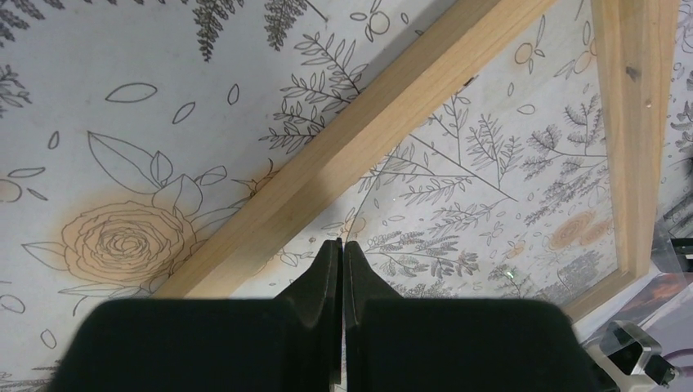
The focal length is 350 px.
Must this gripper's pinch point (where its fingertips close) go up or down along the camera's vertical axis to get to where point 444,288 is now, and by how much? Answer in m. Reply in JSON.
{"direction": "down", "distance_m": 0.042}

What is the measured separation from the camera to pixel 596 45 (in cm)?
14.7

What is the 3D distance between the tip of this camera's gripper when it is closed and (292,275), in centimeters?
3.5

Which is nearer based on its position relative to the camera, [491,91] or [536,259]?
[491,91]

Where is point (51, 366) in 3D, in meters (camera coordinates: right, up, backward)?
(-0.125, -0.070, -0.147)

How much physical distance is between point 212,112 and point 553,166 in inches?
7.07

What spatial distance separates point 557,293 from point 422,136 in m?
0.30

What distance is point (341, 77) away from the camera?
0.371 feet

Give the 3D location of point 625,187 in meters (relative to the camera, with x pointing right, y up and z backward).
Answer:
(0.190, 0.008, -0.238)

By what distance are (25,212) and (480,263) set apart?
231 millimetres

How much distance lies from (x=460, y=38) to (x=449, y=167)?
6.5cm

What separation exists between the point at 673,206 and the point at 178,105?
405mm

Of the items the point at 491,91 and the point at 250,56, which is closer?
the point at 250,56

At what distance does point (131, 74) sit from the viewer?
3.56 inches

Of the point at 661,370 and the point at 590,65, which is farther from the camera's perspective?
the point at 661,370

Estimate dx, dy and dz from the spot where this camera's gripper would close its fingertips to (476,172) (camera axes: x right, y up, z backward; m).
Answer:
(0.065, 0.032, -0.022)

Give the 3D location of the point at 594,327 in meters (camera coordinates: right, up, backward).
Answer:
(0.351, -0.181, -0.494)

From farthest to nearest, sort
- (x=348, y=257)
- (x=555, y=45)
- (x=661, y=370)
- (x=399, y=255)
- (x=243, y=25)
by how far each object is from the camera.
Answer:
(x=661, y=370) > (x=399, y=255) > (x=555, y=45) > (x=348, y=257) > (x=243, y=25)

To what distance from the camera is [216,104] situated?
4.07 inches

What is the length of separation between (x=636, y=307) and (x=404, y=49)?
2.025 feet

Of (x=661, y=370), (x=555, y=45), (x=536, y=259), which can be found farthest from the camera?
(x=661, y=370)

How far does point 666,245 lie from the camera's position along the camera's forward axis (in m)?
0.33

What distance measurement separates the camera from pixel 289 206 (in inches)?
4.84

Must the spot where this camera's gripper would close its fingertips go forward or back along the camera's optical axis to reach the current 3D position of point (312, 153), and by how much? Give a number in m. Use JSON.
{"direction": "back", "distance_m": 0.027}

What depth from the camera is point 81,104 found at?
0.09 metres

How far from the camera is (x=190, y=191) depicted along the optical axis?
119mm

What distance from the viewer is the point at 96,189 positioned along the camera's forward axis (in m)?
0.11
